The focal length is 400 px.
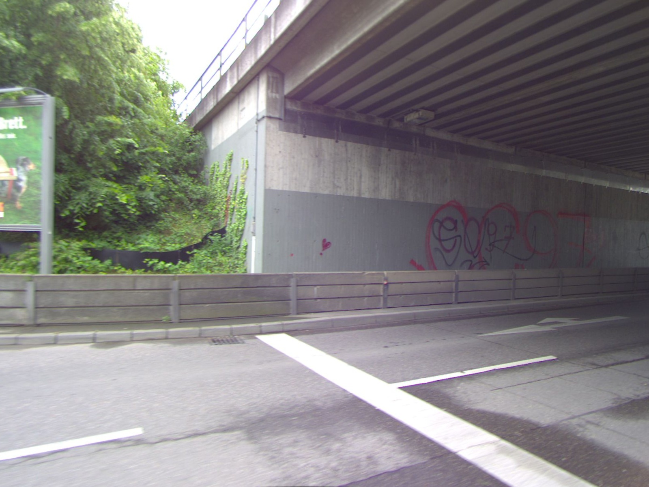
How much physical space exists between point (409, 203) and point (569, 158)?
8560 mm

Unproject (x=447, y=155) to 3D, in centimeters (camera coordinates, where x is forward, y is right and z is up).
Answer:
(1288, 388, 268)

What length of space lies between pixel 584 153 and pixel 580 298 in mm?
7122

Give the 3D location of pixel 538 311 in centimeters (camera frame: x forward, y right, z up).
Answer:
(955, 498, -152)

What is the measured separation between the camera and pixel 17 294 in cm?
586

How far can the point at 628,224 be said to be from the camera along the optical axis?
61.2 feet

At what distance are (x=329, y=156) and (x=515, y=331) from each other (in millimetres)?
5965

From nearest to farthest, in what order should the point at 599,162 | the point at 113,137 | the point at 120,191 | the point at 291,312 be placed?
1. the point at 291,312
2. the point at 120,191
3. the point at 113,137
4. the point at 599,162

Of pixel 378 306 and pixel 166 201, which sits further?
pixel 166 201

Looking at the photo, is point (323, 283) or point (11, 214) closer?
point (323, 283)

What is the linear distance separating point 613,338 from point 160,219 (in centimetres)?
1126

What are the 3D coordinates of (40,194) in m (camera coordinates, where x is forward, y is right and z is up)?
(8.30, -6.07, 1.00)

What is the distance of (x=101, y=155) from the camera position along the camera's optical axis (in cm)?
1105

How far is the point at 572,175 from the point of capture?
1640 centimetres

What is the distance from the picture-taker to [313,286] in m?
7.72

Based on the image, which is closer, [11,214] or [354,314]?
[354,314]

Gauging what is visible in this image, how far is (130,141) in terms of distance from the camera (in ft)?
39.9

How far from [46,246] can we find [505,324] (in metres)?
9.62

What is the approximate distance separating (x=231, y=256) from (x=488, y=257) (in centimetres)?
866

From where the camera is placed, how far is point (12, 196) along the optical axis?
27.8ft

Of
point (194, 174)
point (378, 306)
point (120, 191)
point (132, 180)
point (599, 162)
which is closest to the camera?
point (378, 306)

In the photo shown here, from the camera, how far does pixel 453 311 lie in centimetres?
900

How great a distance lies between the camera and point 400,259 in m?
11.9
